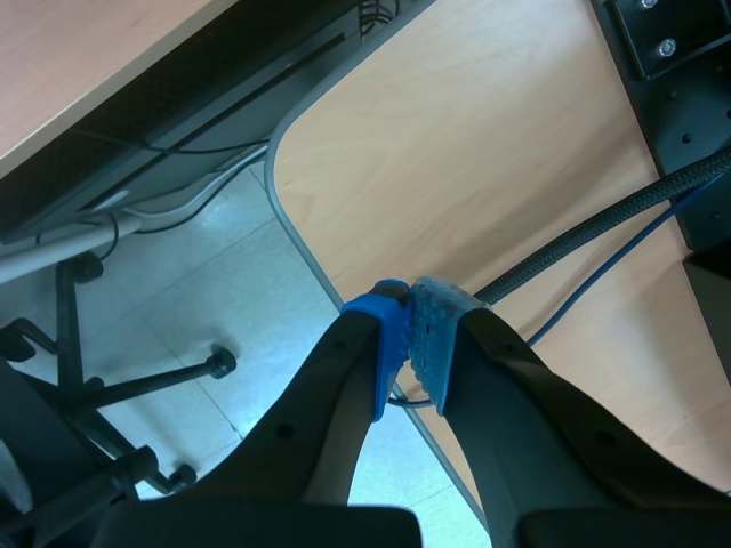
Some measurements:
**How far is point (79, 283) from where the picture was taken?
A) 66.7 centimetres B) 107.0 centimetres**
B

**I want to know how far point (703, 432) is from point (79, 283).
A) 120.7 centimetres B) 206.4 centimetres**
A

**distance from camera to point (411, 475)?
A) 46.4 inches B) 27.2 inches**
A

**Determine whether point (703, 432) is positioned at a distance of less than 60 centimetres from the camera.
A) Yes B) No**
A

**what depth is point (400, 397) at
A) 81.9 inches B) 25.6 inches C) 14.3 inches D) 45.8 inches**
C

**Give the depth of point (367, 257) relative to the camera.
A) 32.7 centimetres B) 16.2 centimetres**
A

